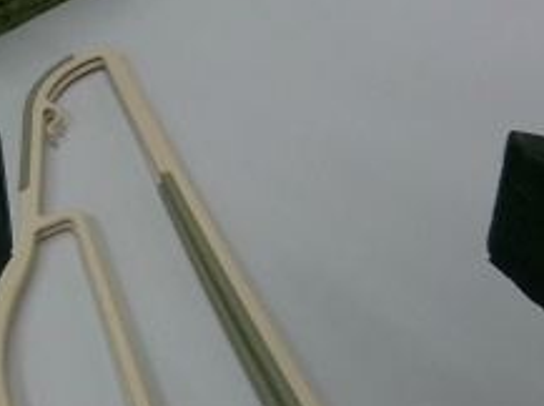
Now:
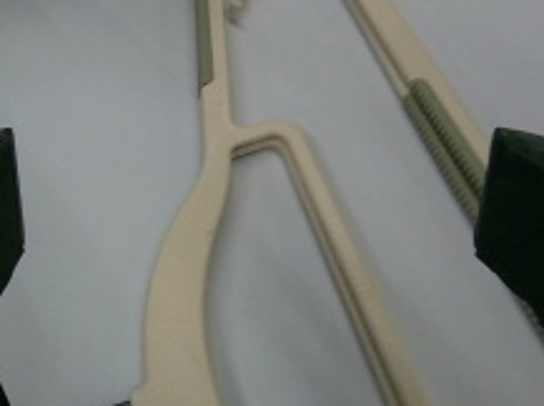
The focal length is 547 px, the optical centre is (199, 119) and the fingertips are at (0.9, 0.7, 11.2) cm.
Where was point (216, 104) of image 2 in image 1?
[29, 202]
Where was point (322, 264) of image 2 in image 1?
[96, 315]
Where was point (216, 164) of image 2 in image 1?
[23, 243]
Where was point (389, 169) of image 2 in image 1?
[145, 238]
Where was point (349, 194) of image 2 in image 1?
[116, 257]
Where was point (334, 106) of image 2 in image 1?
[113, 198]
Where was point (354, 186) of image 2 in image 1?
[120, 252]
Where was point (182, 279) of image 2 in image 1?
out of view
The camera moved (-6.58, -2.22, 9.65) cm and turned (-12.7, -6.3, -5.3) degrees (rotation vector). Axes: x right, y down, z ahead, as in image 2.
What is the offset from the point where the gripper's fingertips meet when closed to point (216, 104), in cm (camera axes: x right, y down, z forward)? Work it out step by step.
In image 1: (29, 202)
Lens distortion: small
Corrected for the turn = (29, 202) rotated by (12.7, 6.3, 5.3) degrees = (93, 67)
Shift in x = 93 − 216 = -123 px
Pixels from centre = 93 − 199 = -106 px
Depth = (focal length × move right − pixels from centre × move ahead) / shift = (547 × (-6.58) − (-106) × 9.65) / (-123) = (-3599.26 − (-1022.9)) / (-123) = -2576.36 / (-123) = 20.9 cm
Right of the camera = (x − centre x) × depth / focal length = (216 − 199) × 20.9 / 547 = 0.6 cm
Down from the camera = (y − centre y) × depth / focal length = (104 − 119) × 20.9 / 547 = -0.6 cm
Offset = (right, down, depth) − fingertips = (0.6, -0.6, 20.9) − (0.9, 0.7, 11.2) = (-0.3, -1.3, 9.7) cm
Is that point where the fingertips would close? no
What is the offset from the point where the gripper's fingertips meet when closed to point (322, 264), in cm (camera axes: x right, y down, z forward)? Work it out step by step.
In image 1: (96, 315)
Lens distortion: small
Corrected for the turn = (96, 315) rotated by (12.7, 6.3, 5.3) degrees = (150, 178)
Shift in x = 150 − 322 = -172 px
Pixels from centre = 150 − 199 = -49 px
Depth = (focal length × move right − pixels from centre × move ahead) / shift = (547 × (-6.58) − (-49) × 9.65) / (-172) = (-3599.26 − (-472.85)) / (-172) = -3126.41 / (-172) = 18.2 cm
Right of the camera = (x − centre x) × depth / focal length = (322 − 199) × 18.2 / 547 = 4.1 cm
Down from the camera = (y − centre y) × depth / focal length = (264 − 119) × 18.2 / 547 = 4.8 cm
Offset = (right, down, depth) − fingertips = (4.1, 4.8, 18.2) − (0.9, 0.7, 11.2) = (3.2, 4.1, 7.0) cm
Is that point where the fingertips would close? no
